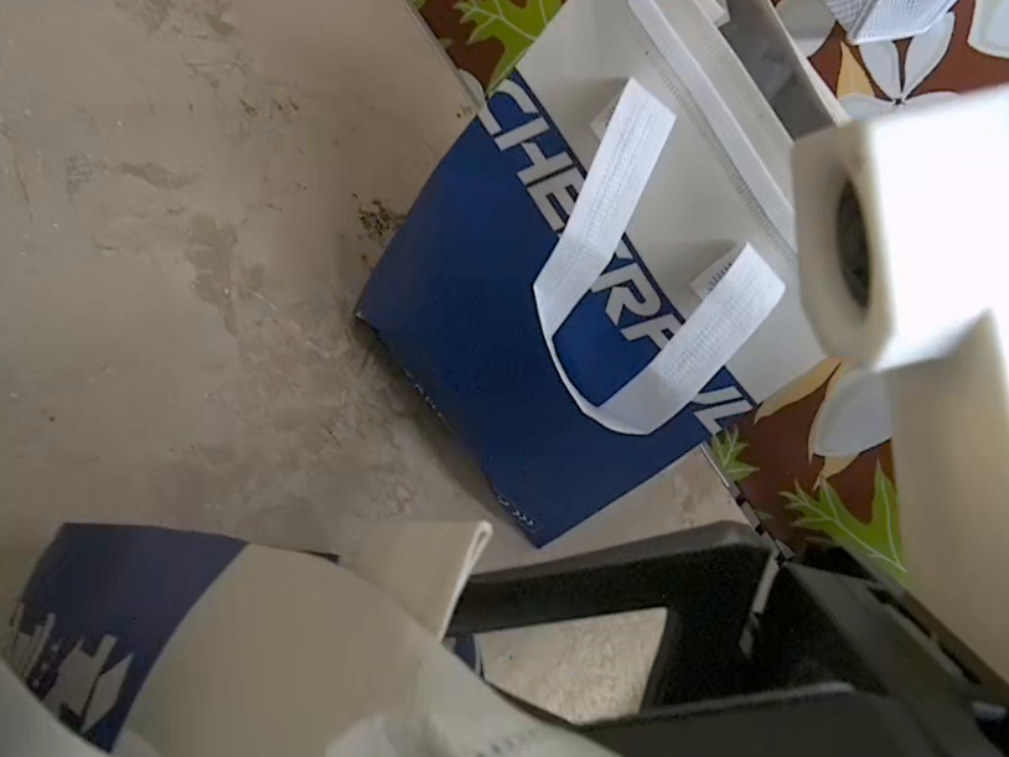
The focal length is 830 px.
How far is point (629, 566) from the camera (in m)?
0.158
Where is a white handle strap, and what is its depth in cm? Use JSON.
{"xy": [740, 301], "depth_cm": 36.5}
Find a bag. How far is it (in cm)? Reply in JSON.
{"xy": [583, 301], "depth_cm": 41.3}
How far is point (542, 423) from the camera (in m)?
0.460
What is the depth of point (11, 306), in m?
0.397
